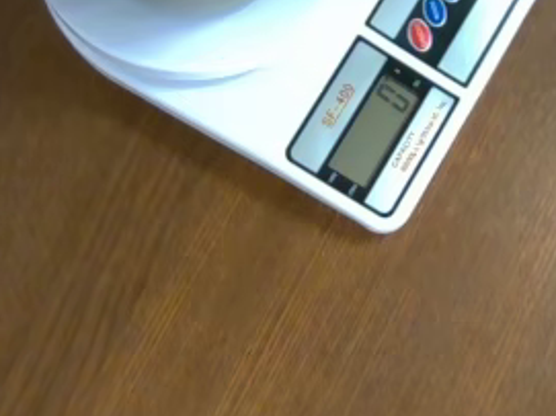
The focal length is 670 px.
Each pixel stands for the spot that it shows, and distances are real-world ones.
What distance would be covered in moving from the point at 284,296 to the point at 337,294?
0.081 ft

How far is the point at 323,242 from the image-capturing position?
31.5cm

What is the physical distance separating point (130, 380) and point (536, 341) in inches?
7.37

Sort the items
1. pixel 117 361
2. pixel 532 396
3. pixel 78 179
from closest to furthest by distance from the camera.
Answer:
pixel 532 396 < pixel 117 361 < pixel 78 179

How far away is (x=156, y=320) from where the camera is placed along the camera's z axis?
0.315 meters

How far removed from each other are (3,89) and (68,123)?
0.037 metres

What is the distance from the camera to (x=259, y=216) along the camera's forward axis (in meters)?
0.321

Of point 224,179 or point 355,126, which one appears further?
point 224,179

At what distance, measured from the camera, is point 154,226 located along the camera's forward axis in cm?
32.6

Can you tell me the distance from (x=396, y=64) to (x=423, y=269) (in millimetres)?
96

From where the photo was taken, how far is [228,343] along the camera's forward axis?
309mm

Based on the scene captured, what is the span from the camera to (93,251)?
1.070 feet

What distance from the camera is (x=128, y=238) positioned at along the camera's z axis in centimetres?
32.6

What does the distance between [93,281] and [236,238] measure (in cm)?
6.8

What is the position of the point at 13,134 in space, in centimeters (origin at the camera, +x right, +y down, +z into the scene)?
(-12.3, -3.4, 34.4)

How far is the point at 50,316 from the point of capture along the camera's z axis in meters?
0.321

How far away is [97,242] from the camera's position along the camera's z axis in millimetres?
327

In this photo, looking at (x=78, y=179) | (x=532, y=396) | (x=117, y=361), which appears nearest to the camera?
(x=532, y=396)

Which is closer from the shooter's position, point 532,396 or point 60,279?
point 532,396

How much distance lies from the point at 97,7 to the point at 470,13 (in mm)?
167

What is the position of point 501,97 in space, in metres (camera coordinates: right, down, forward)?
(0.110, -0.055, 0.321)

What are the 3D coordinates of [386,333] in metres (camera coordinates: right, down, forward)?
(0.050, 0.058, 0.302)
